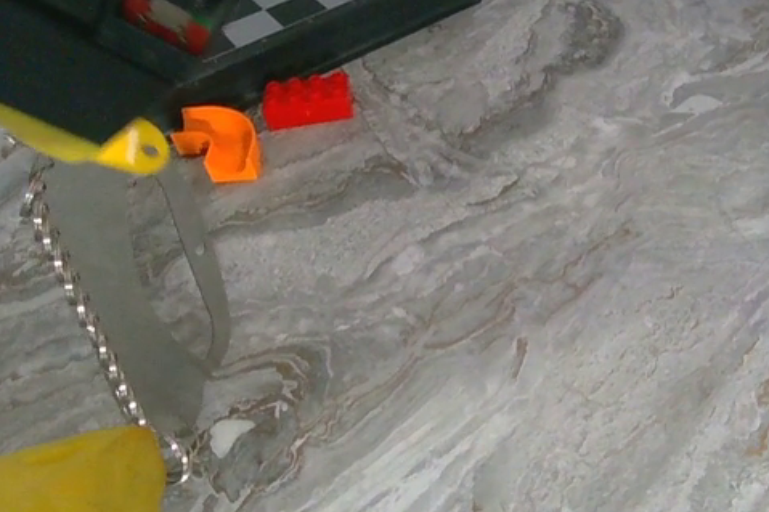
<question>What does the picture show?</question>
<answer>A marbled grey surface with a few small colourful plastic pieces, a metal chain and a dark object with a checkered pattern, with yellow parts at the left edge.</answer>
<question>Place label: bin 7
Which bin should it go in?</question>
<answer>Bin 7</answer>
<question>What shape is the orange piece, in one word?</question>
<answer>Curved</answer>
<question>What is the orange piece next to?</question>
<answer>It is next to a red toy brick.</answer>
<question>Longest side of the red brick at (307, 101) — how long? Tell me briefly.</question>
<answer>The true length of the red brick at (307, 101), not its pixel size, is 6.5 centimeters.</answer>
